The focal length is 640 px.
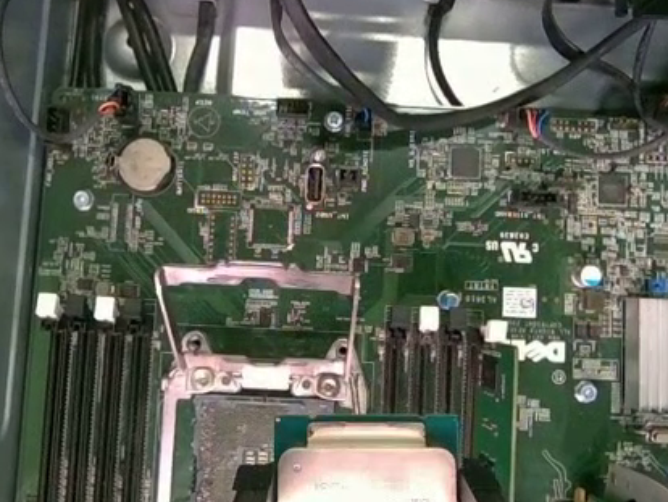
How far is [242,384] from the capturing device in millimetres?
236

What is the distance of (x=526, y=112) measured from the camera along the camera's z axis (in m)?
0.232

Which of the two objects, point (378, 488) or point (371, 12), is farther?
point (371, 12)

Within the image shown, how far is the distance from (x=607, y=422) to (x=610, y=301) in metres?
0.046

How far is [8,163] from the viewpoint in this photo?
8.72 inches

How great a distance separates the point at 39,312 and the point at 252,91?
118 mm

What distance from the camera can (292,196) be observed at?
246 millimetres

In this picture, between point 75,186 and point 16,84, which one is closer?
point 16,84

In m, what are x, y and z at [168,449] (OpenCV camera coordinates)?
(-0.061, 0.073, 0.237)

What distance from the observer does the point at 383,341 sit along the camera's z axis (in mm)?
241

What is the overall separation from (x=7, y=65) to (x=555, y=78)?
0.642 ft

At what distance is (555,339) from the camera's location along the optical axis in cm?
24.5

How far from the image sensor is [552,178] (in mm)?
249

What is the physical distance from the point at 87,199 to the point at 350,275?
104 mm

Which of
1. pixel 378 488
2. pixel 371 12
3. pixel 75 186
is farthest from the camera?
pixel 371 12

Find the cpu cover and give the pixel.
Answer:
[255,302]

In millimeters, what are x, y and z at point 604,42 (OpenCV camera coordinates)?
(99, -76, 232)

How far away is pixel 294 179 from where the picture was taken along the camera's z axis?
0.247 metres
